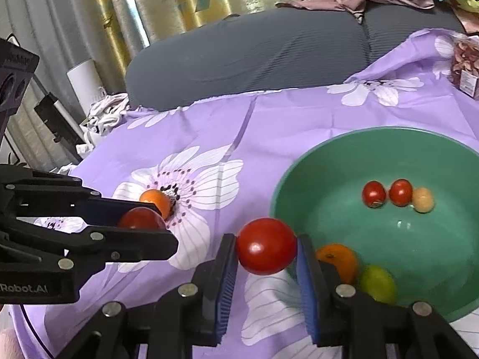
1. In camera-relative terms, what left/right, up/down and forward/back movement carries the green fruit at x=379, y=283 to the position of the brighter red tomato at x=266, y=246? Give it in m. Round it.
0.08 to the left, 0.05 up, 0.06 back
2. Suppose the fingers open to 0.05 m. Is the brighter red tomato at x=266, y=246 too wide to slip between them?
Nope.
